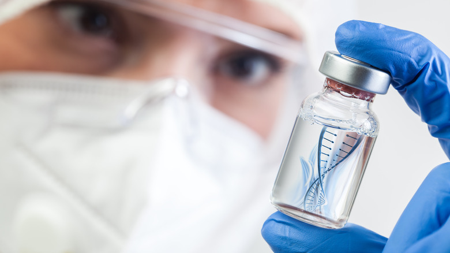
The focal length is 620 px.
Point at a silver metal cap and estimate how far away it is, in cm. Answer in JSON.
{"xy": [355, 73], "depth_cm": 17.1}
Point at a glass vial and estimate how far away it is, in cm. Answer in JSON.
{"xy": [331, 143], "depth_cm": 18.1}
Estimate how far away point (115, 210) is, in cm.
25.2
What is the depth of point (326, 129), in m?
0.182
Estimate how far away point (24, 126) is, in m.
0.265
